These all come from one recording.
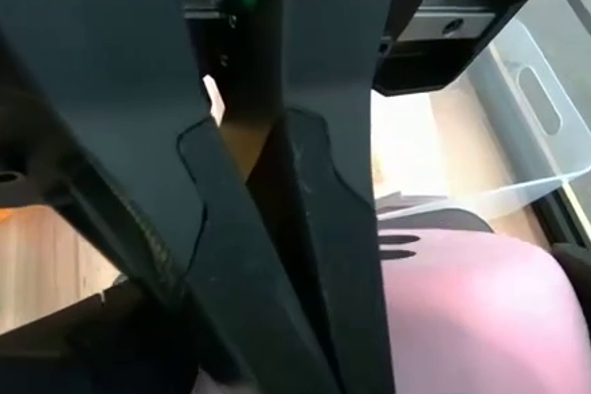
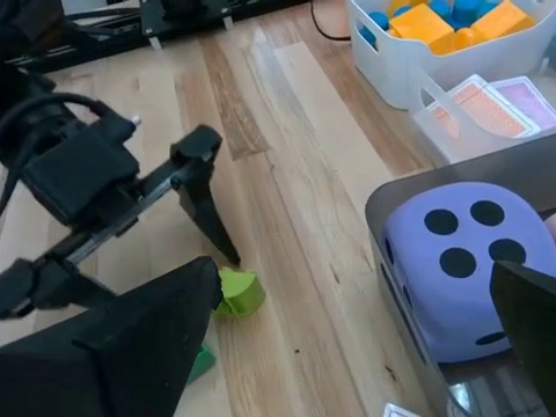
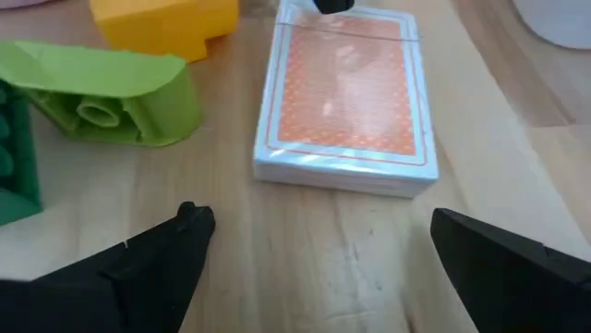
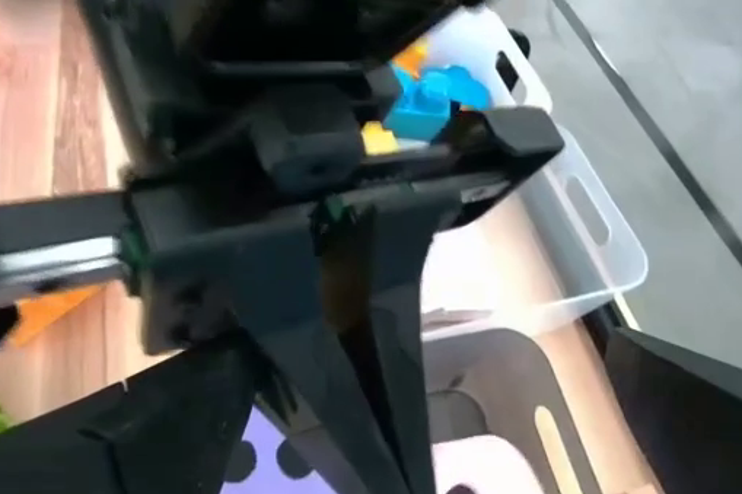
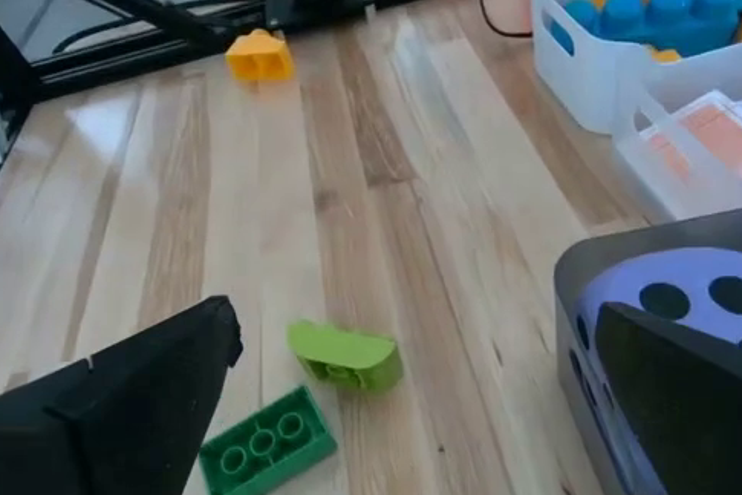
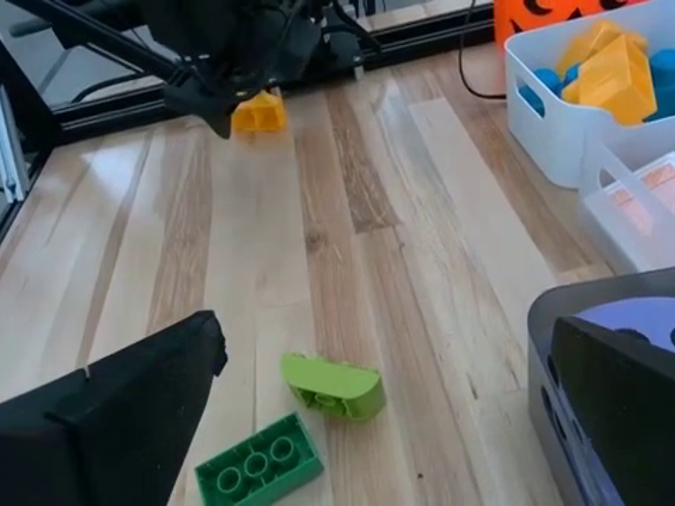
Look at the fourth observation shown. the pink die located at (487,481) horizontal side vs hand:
right
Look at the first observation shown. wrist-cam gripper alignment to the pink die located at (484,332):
0.02 m right; 0.01 m down
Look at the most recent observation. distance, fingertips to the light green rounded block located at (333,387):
0.17 m
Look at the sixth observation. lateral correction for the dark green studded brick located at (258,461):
0.06 m left
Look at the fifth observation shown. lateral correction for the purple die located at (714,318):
right
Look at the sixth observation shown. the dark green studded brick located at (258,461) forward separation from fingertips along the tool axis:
0.10 m
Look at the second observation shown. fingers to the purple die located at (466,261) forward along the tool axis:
0.07 m
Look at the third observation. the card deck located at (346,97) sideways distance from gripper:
0.01 m right
